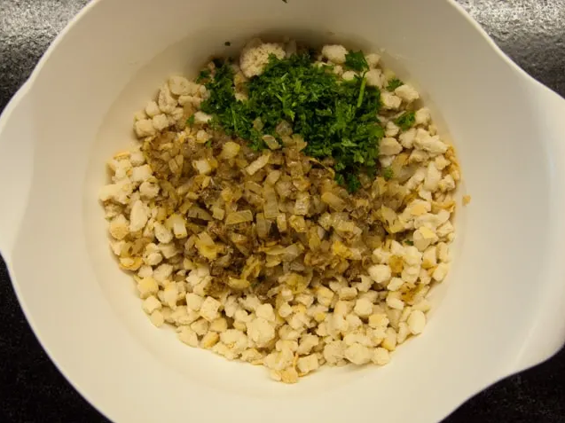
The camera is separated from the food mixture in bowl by four hundred sixteen millimetres.
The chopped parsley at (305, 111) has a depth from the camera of four hundred thirteen millimetres.
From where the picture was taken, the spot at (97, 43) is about three hundred ninety-three millimetres away.
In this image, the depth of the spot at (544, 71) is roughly four hundred sixty-one millimetres.
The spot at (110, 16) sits three hundred eighty-eight millimetres from the camera.
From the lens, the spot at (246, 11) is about four hundred thirteen millimetres away.
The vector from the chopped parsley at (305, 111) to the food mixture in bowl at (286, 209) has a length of forty-eight millimetres.
